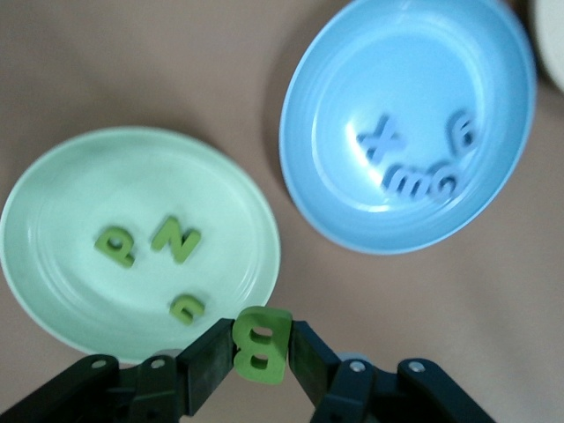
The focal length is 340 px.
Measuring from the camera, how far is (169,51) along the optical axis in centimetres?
22.9

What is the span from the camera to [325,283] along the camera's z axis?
32.1 cm

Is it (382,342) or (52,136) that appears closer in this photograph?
(52,136)

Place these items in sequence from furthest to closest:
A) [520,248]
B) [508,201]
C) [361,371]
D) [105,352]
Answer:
1. [520,248]
2. [508,201]
3. [105,352]
4. [361,371]

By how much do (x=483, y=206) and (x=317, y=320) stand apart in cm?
18.2

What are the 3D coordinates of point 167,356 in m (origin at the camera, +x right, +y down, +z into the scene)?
(-0.040, 0.048, 0.115)

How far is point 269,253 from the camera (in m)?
0.278

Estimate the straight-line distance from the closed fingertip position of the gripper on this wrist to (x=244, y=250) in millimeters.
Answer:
131

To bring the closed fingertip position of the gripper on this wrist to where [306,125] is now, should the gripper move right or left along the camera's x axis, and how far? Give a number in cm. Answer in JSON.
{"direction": "right", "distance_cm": 2.6}

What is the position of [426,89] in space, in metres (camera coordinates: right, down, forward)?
(0.109, -0.097, 0.261)

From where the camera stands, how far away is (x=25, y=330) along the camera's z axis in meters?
0.289

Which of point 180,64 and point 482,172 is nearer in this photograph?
point 180,64

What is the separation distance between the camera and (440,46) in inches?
9.79

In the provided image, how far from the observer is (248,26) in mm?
230

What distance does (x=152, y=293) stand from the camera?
291 millimetres

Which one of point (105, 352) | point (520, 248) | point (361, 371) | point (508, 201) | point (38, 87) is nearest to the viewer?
point (361, 371)

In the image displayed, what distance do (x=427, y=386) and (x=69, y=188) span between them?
0.254 metres

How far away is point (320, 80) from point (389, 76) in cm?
5.4

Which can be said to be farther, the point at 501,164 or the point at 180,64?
the point at 501,164

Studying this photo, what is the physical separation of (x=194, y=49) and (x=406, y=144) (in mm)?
174

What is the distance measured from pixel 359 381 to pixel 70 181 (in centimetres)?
23.5

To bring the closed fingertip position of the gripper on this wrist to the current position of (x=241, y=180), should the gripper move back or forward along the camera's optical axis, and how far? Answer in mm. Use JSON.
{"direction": "forward", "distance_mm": 79}

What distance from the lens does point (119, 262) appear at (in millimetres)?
267

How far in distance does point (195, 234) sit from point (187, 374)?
16.5 cm

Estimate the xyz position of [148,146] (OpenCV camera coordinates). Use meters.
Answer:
(-0.095, -0.048, 0.237)

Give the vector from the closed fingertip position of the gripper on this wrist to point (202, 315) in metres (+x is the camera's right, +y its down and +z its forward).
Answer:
(-0.063, 0.026, 0.138)

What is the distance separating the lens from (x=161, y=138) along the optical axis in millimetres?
228
